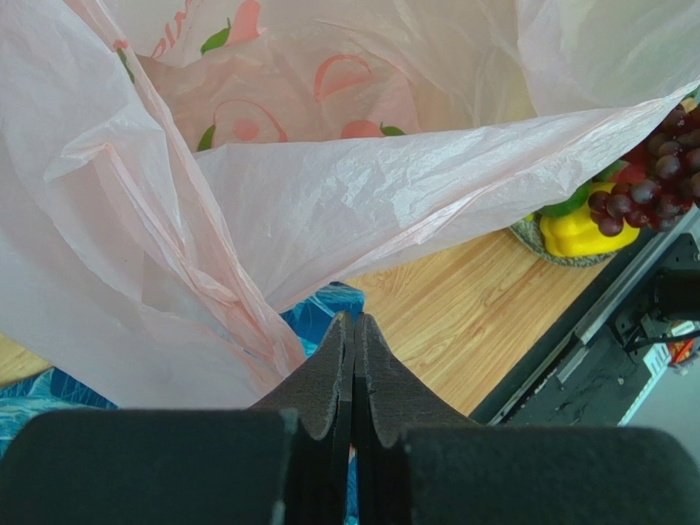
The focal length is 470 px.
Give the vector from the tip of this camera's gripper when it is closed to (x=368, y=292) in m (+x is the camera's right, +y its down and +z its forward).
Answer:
(0.015, 0.005, 0.263)

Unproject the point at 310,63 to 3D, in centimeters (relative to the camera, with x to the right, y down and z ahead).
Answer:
(-3.0, -15.0, 35.9)

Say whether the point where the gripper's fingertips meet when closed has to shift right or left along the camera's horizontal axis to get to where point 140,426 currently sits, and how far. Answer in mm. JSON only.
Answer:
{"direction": "left", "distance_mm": 16}

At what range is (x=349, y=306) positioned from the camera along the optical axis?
38.2 cm

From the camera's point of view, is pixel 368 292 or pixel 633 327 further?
pixel 633 327

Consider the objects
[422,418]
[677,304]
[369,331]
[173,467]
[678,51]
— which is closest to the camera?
[173,467]

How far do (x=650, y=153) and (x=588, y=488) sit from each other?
18.82 inches

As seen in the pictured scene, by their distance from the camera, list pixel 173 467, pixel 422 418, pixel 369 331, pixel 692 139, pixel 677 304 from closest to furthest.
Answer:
1. pixel 173 467
2. pixel 422 418
3. pixel 369 331
4. pixel 692 139
5. pixel 677 304

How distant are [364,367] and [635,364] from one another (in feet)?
1.91

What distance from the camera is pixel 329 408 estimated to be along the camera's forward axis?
0.08 m

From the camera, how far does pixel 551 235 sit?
1.532 ft

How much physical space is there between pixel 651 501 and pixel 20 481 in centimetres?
4.0

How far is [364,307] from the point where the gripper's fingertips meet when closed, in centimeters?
26.2

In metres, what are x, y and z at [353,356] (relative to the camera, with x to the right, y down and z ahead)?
(0.001, 0.021, 0.107)

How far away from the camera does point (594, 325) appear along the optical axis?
0.54 meters

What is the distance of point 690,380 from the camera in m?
0.61

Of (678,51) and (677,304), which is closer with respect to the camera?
(678,51)

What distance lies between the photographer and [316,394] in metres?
0.08

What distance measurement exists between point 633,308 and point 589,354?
0.09m

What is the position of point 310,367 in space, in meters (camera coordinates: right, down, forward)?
(-0.008, 0.022, 0.099)

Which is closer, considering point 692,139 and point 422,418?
point 422,418

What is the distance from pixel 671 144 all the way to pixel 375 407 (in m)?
0.45

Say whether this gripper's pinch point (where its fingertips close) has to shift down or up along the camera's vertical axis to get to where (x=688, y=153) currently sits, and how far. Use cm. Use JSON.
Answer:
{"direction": "up", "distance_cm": 11.4}

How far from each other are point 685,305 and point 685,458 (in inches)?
24.52

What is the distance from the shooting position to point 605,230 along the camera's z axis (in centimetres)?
42.9

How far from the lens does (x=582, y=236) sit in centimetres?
44.6

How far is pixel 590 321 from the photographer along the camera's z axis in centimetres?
54.0
